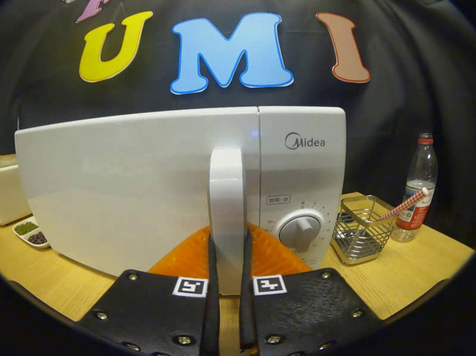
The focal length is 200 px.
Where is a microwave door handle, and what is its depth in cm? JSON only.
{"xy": [227, 207], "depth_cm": 10.8}
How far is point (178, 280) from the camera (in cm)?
6.5
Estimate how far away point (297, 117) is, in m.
0.13
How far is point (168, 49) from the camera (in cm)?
46.9
